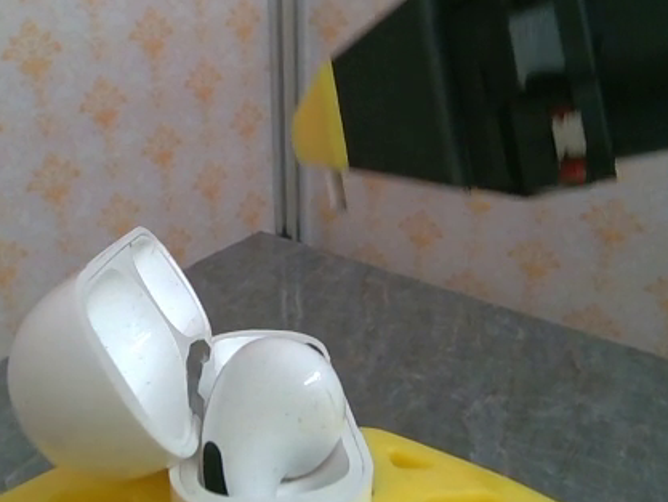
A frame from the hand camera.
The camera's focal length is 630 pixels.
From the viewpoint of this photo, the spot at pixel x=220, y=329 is 65.1 cm away.
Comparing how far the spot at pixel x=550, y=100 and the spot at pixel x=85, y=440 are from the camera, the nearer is the spot at pixel x=85, y=440.
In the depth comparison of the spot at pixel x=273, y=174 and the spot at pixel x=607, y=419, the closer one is the spot at pixel x=607, y=419.
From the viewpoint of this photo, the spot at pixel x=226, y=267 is 77.9 cm away.
